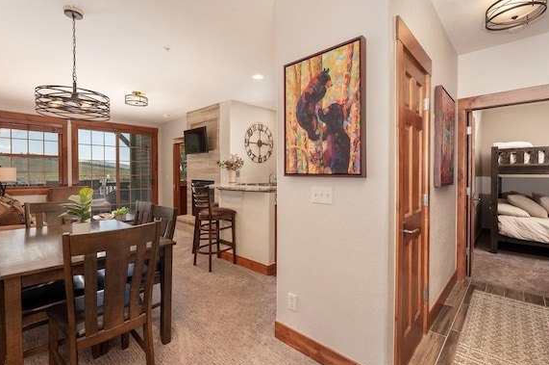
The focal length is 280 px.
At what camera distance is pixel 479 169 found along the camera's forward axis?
5.58m

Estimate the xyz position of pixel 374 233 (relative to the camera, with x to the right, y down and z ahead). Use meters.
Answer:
(0.56, 0.28, 1.52)

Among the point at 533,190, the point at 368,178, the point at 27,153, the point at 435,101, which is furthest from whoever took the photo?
the point at 27,153

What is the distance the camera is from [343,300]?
1688mm

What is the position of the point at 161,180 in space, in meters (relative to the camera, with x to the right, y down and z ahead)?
(-3.11, -0.05, 7.83)

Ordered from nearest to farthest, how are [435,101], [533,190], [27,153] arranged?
[435,101] → [533,190] → [27,153]

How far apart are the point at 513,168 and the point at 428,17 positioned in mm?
3620

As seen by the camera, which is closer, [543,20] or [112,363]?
[112,363]

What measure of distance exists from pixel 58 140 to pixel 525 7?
7887mm

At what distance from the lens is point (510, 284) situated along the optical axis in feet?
9.82

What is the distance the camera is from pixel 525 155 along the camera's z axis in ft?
14.2

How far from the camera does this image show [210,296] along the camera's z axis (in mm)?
2845

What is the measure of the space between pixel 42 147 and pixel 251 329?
6.42m

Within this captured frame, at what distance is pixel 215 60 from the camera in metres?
3.54

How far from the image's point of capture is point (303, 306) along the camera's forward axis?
1922 millimetres

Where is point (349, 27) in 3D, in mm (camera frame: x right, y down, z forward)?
(444, -907, 1639)

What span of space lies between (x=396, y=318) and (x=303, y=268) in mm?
638

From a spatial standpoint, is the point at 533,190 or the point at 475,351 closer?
the point at 475,351

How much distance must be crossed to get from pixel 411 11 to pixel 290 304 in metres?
2.14

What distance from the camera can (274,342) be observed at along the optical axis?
6.70ft

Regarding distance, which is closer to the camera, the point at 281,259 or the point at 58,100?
the point at 281,259

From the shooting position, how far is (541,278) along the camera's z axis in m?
3.14

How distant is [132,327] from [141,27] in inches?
103
